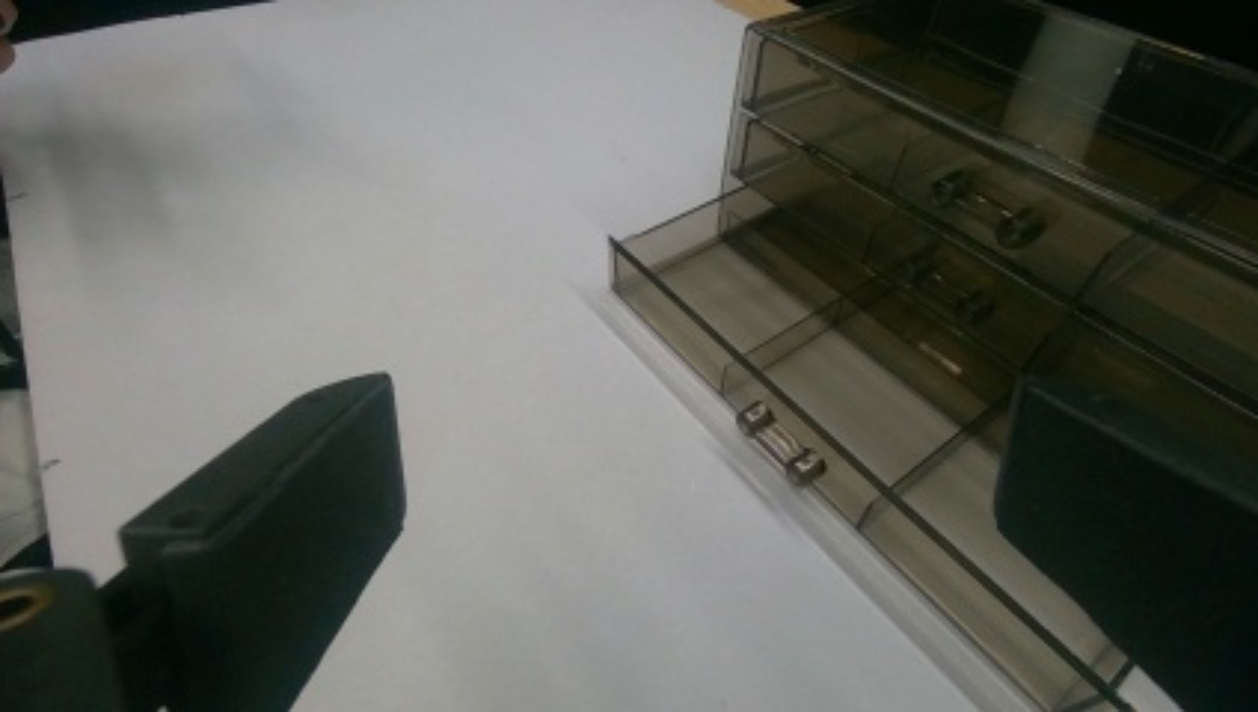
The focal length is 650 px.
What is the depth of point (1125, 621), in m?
0.072
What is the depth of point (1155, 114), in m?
0.258
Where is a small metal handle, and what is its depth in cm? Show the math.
Pixel: (802, 464)
Edge pixels: (747, 410), (814, 477)
Size in pixels = sqrt((814 - 747)^2 + (477 - 410)^2) = 95 px
Actual size ≈ 3.2 cm
Depth = focal length * actual size / size in pixels = 650 * 3.2 / 95 = 21.9 cm
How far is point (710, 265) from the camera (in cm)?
30.4
